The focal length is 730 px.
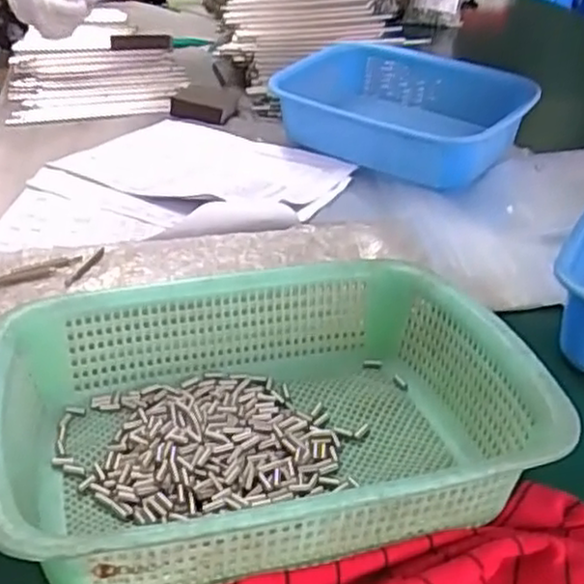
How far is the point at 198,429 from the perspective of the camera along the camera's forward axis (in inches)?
17.49

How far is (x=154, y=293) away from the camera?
1.590 feet

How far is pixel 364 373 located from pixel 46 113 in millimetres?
670

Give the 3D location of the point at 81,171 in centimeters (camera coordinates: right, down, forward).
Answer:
(-23.9, -13.7, 83.0)

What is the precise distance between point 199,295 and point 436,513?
21.5 centimetres

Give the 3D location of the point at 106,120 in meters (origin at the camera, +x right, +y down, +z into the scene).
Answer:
(-0.251, -0.232, 0.991)

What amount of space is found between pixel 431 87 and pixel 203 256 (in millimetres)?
538

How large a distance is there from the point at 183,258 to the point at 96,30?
89.7 centimetres

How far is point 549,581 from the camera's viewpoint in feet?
1.163

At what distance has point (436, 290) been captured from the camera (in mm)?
495

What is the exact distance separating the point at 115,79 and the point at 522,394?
2.861ft

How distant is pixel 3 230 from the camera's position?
69.2 centimetres

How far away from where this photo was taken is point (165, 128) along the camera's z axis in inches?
37.68

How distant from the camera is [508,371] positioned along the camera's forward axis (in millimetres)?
419

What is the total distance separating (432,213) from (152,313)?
40.3cm

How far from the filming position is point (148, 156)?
859 mm

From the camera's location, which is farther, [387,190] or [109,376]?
[387,190]

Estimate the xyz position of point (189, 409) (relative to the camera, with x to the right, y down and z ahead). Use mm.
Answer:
(-65, 75, 463)

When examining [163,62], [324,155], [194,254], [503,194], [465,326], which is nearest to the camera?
[465,326]

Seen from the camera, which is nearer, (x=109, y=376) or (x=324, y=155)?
(x=109, y=376)

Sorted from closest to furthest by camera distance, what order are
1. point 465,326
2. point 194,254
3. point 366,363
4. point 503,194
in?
point 465,326, point 366,363, point 194,254, point 503,194

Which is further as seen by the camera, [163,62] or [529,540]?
[163,62]

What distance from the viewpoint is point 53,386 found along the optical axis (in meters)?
0.462
